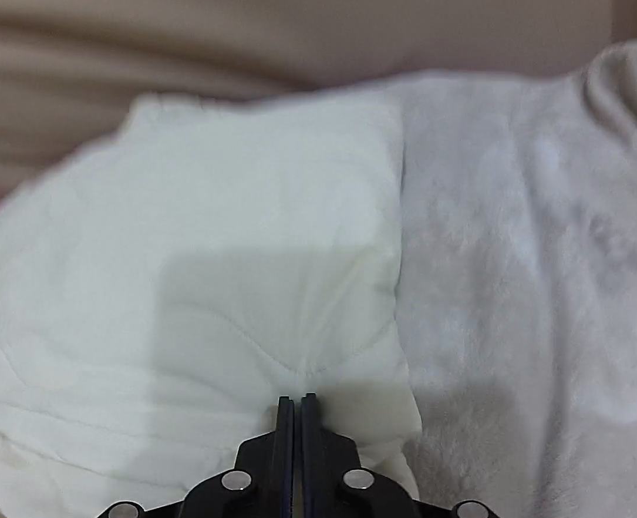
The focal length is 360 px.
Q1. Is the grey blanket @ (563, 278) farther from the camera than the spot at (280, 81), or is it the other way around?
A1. The spot at (280, 81) is deeper.

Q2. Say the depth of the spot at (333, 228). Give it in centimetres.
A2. 17.0 cm or so.

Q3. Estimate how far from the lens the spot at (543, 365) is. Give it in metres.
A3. Roughly 0.124 m.

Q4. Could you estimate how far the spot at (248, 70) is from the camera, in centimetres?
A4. About 31.2 cm from the camera.

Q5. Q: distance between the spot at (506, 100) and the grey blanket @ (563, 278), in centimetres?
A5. It's about 18.7 cm.

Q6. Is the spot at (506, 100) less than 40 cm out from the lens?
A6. yes

